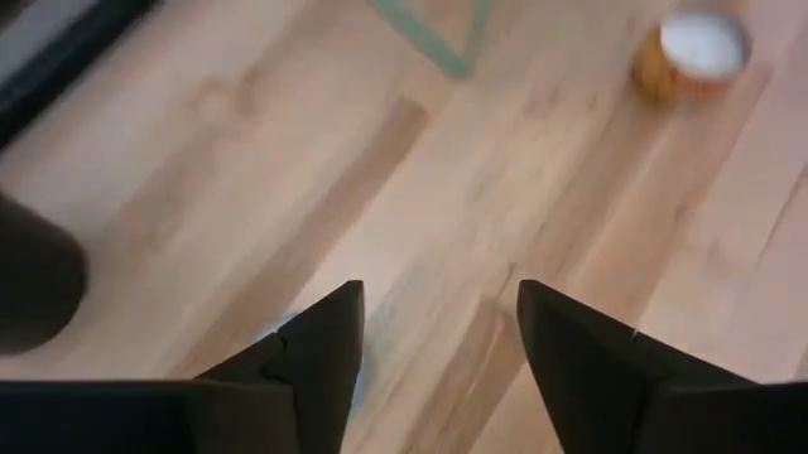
the boards at 441,334 distance from fingertips = 129 mm
